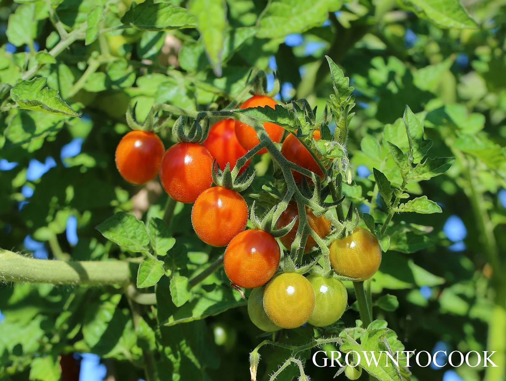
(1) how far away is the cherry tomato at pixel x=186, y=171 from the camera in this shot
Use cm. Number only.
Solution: 39.8
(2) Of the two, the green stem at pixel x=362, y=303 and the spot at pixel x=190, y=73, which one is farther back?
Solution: spot at pixel x=190, y=73
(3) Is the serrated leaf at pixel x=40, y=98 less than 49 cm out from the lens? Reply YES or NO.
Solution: YES
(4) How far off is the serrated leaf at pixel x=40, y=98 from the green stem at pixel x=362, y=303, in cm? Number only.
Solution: 18.4
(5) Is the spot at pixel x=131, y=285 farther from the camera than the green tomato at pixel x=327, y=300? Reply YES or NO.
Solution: YES
